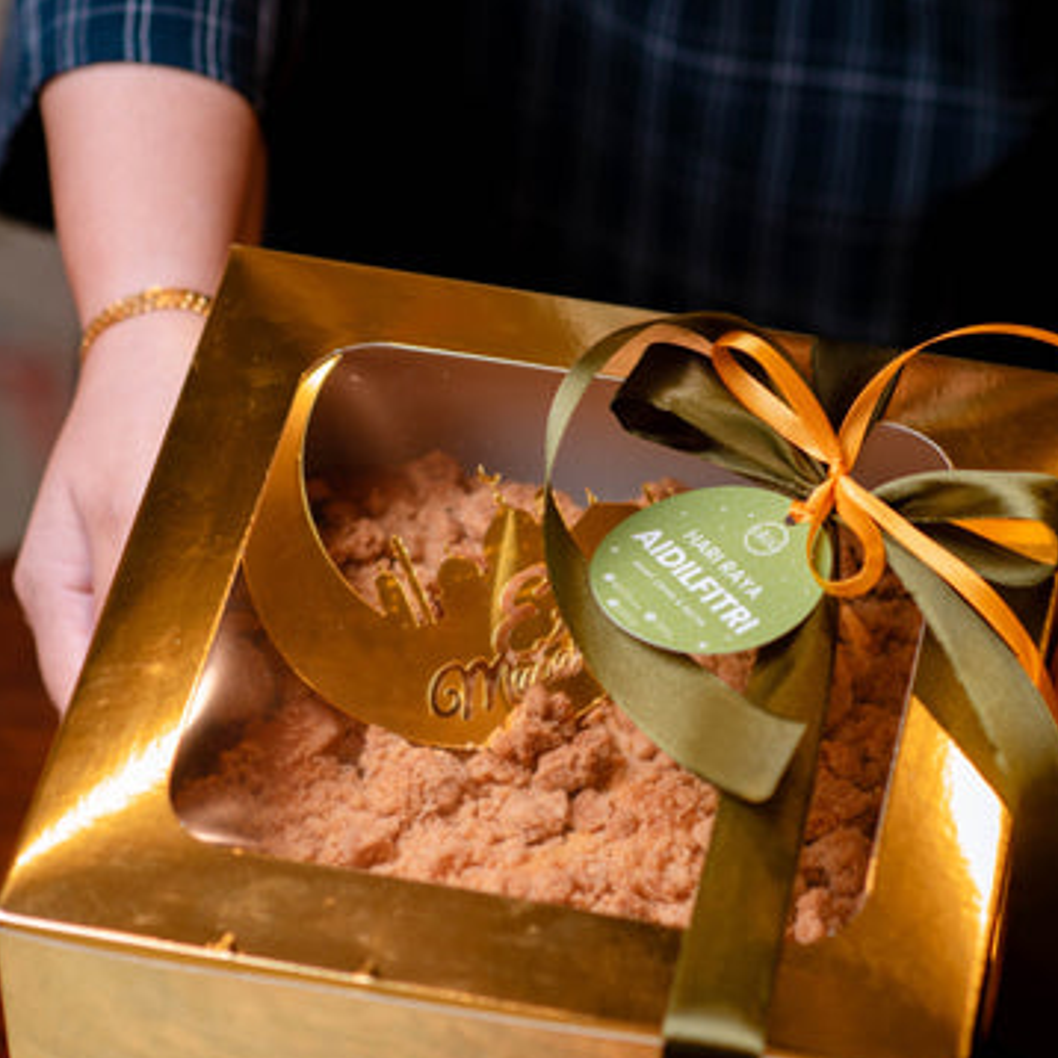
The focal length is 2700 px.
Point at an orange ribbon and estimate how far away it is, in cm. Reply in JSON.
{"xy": [852, 492], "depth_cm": 64.0}
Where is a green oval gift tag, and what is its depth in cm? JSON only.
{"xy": [707, 571], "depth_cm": 64.5}
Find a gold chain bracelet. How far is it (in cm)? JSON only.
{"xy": [143, 305], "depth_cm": 77.8}
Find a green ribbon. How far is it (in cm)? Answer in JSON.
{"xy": [784, 766], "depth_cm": 60.5}
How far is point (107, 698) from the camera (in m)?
0.618
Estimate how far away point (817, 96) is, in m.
0.915
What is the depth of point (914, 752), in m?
0.610
